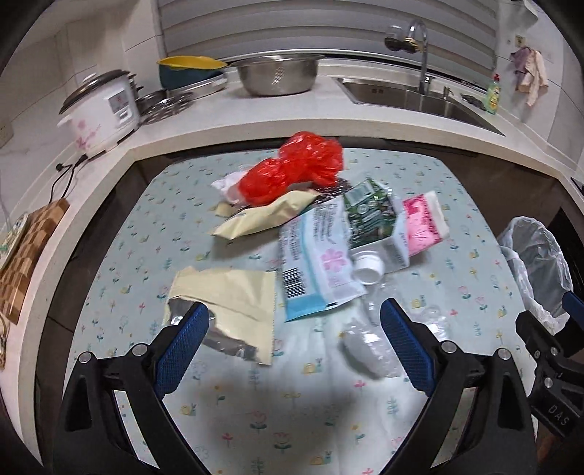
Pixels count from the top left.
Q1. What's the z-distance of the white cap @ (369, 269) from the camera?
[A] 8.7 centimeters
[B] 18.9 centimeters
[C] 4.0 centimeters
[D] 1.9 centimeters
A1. B

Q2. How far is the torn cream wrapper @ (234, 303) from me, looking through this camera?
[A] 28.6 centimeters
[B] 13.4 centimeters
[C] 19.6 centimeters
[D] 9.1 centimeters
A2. C

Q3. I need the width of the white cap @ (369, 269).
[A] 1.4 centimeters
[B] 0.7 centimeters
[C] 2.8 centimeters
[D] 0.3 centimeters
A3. C

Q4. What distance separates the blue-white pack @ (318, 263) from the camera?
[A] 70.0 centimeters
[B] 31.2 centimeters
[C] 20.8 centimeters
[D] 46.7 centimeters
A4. C

